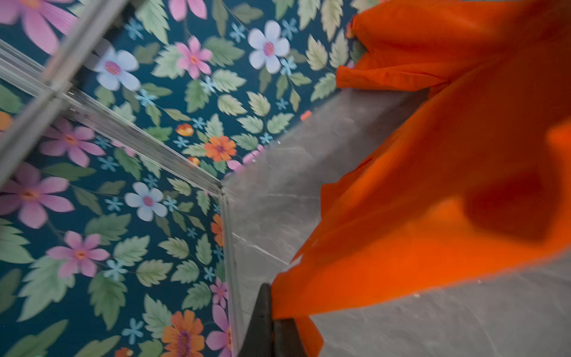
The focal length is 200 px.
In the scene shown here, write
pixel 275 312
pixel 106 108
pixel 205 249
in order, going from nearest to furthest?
1. pixel 275 312
2. pixel 106 108
3. pixel 205 249

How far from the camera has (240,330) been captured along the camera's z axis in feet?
1.289

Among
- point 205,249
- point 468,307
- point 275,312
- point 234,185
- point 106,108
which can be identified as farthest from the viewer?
point 234,185

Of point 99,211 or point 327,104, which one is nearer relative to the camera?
point 99,211

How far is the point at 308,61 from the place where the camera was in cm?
45.6

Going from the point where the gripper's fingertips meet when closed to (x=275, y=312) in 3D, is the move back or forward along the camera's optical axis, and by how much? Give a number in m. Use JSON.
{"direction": "back", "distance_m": 0.020}

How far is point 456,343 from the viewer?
23.4cm

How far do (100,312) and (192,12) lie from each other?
0.473 m

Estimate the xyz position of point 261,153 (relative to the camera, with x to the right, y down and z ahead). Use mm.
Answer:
(-36, -75, 589)

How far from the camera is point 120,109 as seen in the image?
1.416 feet

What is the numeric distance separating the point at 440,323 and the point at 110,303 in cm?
46.1

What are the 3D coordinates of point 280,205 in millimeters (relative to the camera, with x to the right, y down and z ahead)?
(16, 54, 458)

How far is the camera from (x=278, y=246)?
0.418 metres

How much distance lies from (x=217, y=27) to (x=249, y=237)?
0.407 meters

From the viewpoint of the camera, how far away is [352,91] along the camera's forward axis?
477 millimetres

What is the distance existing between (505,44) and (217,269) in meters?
0.618

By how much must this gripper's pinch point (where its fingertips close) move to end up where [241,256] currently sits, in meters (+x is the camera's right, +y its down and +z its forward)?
(-0.075, 0.112, 0.365)

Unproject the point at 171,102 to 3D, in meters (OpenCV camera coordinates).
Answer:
(-0.229, -0.163, 0.447)

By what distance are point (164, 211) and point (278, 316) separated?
47.2 cm

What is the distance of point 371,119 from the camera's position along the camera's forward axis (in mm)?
419

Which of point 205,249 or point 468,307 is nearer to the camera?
point 468,307

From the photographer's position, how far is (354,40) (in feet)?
1.464

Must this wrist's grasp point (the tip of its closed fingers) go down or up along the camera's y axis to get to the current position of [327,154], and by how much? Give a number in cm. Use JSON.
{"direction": "up", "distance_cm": 10.5}

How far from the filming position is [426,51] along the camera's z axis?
0.303 m

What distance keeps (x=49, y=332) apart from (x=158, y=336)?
0.142 m

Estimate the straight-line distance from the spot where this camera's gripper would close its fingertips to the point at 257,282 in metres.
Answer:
0.348

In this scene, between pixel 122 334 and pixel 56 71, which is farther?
pixel 56 71
